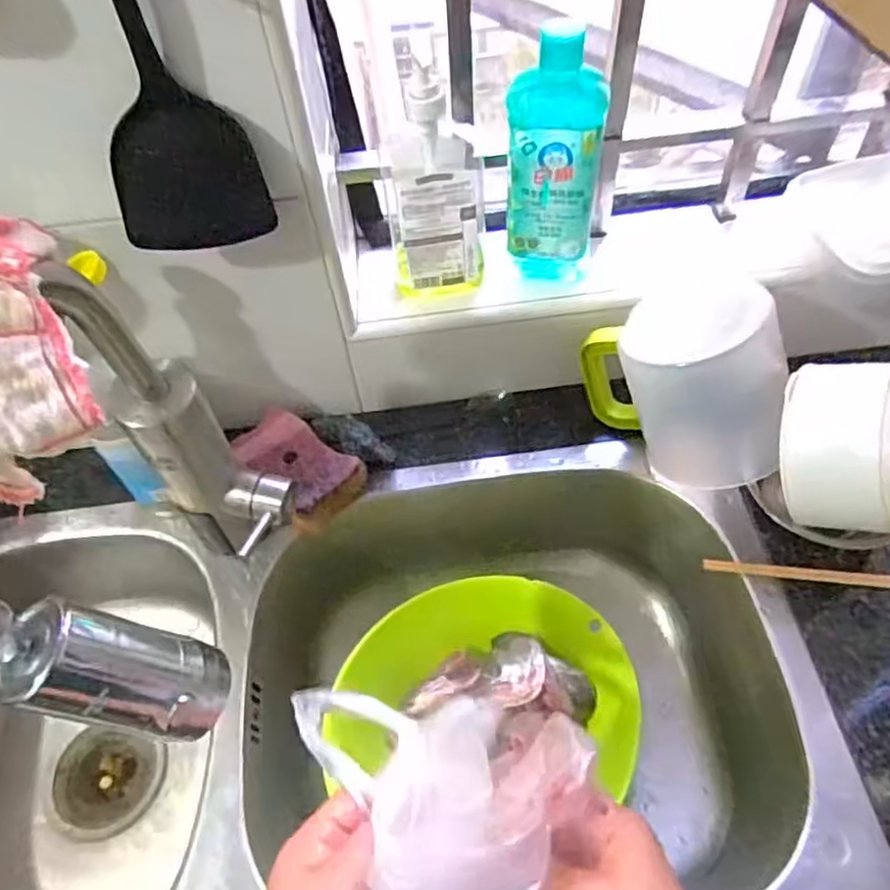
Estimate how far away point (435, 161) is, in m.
0.524
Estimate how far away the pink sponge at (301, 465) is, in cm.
61.6
